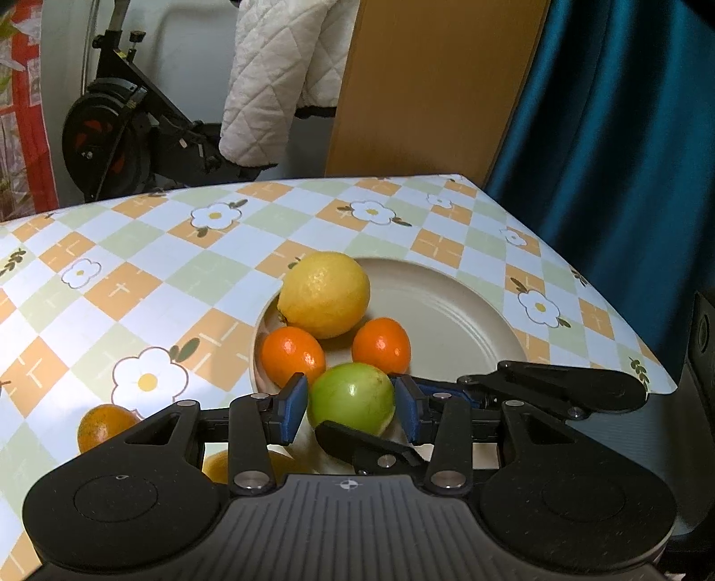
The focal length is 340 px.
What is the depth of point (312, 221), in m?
0.348
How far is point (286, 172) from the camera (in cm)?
108.3
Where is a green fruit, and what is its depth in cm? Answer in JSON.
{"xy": [352, 395], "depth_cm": 14.8}
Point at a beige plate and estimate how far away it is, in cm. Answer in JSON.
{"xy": [452, 313], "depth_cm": 26.7}
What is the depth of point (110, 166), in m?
0.872
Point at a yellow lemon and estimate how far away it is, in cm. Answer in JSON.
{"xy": [323, 293], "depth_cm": 20.0}
